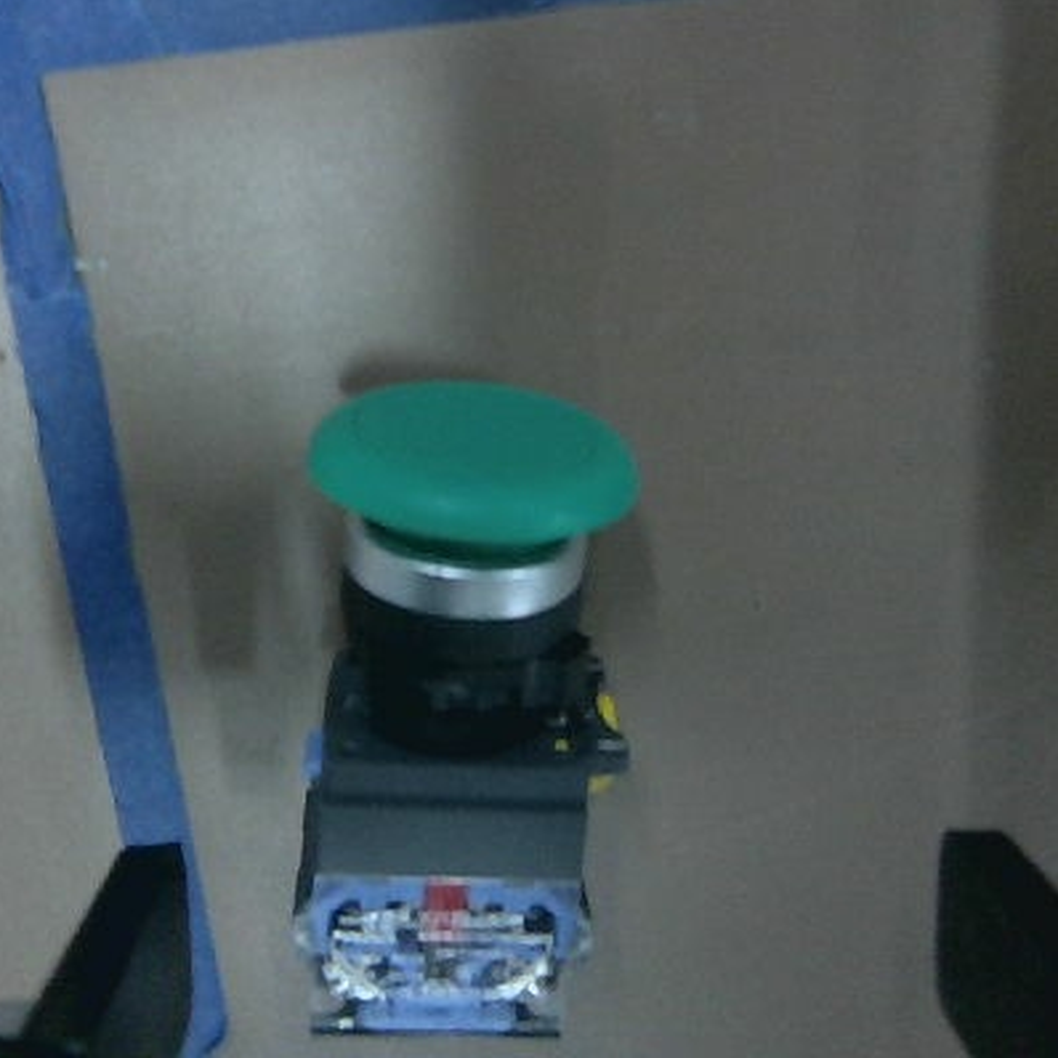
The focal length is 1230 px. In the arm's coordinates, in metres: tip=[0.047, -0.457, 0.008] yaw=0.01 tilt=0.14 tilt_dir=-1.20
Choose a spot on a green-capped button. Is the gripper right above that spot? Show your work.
Green-capped button: pixel (458, 461)
Going straight down, the gripper lands at: (552, 866)
Error right in the picture ≈ -0.011 m
Error up in the picture ≈ 0.057 m
Picture right, in the arm's axes = (cos(yaw), sin(yaw)) = (cos(0.01), sin(0.01)) = (1.000, 0.010)
Picture up, in the arm's axes = (-sin(yaw), cos(yaw)) = (-0.010, 1.000)
Move = error right · picture right + error up · picture up = -0.011 · (1.000, 0.010) + 0.057 · (-0.010, 1.000) = (-0.012, 0.057) m
New position = tip + move = (0.047, -0.457) + (-0.012, 0.057) = (0.035, -0.400) m
Length of the move = √((-0.012)² + 0.057²) = 0.058 m
Lined up (within 0.02 m)? 0.058 ≥ 0.02, so no
